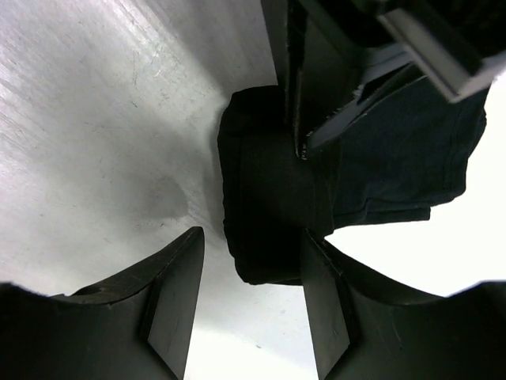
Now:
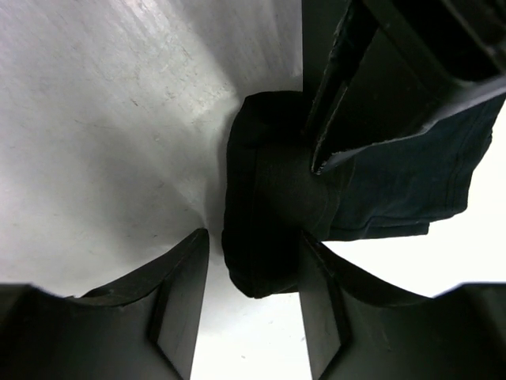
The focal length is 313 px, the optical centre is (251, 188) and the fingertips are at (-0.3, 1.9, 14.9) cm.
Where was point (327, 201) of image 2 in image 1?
[315, 184]
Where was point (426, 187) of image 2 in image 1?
[421, 171]
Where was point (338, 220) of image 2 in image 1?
[339, 206]
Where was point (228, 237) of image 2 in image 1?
[229, 225]
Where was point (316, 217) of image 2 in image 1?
[306, 198]
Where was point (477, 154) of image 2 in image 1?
[471, 136]
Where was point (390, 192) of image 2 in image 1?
[383, 177]
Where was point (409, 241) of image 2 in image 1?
[410, 228]
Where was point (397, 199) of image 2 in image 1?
[391, 184]
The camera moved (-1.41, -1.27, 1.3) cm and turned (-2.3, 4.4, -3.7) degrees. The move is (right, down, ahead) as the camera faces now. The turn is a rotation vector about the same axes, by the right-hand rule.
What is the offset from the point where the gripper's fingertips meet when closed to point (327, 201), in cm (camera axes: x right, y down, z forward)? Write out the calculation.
Match in image 1: (315, 184)
Lens distortion: small
With the camera's turn undone = (315, 184) rotated by (2.3, -4.4, 3.7) degrees = (291, 175)
Disparity in x = 291 - 327 = -36 px
Pixels from centre = 291 - 251 = 40 px
Depth = (focal length * move right - pixels from centre * move ahead) / disparity = (313 * (-1.41) - 40 * 1.3) / (-36) = (-441.33 - 52) / (-36) = -493.33 / (-36) = 13.7 cm
Right of the camera = (x - centre x) * depth / focal length = (327 - 251) * 13.7 / 313 = 3.3 cm
Down from the camera = (y - centre y) * depth / focal length = (201 - 188) * 13.7 / 313 = 0.6 cm
From the fingertips = (right, down, depth) - fingertips = (3.3, 0.6, 13.7) - (-0.3, 1.9, 14.9) = (3.6, -1.3, -1.2) cm
Between the fingers? no
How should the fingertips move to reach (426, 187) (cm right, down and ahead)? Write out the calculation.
Match in image 1: (421, 171)
Lens distortion: small
With the camera's turn undone = (421, 171) rotated by (2.3, -4.4, 3.7) degrees = (393, 169)
Disparity in x = 393 - 426 = -33 px
Pixels from centre = 393 - 251 = 142 px
Depth = (focal length * move right - pixels from centre * move ahead) / disparity = (313 * (-1.41) - 142 * 1.3) / (-33) = (-441.33 - 184.6) / (-33) = -625.93 / (-33) = 19.0 cm
Right of the camera ≈ 10.8 cm
Down from the camera ≈ -0.1 cm
From the fingertips = (right, down, depth) - fingertips = (10.8, -0.1, 19.0) - (-0.3, 1.9, 14.9) = (11.1, -2.0, 4.1) cm
Between the fingers? no
